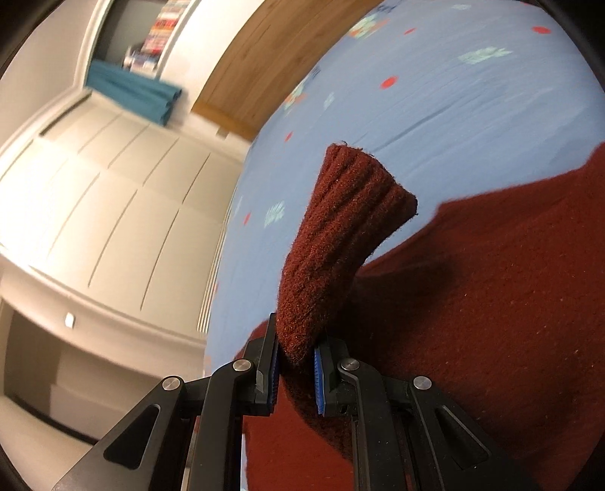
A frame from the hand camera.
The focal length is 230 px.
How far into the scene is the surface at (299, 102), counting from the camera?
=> 80.6 centimeters or so.
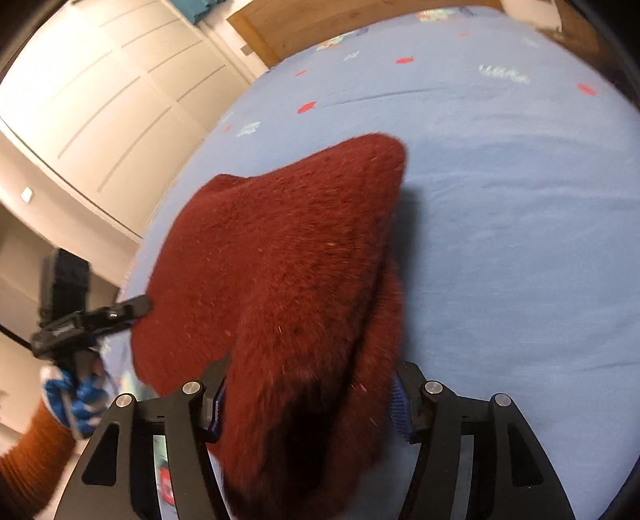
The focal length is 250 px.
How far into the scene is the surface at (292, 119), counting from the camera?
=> 43.5 centimeters or so.
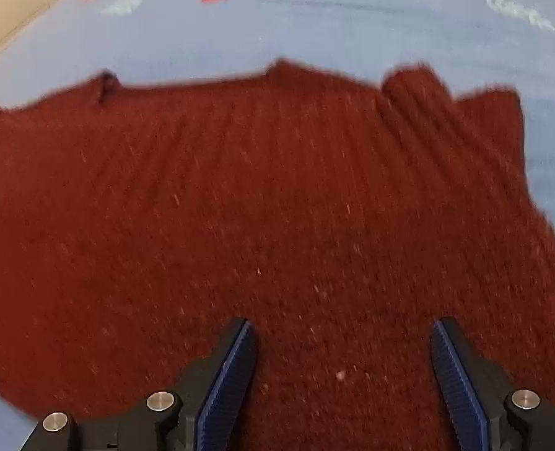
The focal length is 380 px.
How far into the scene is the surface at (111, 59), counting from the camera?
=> 36.6 centimeters or so.
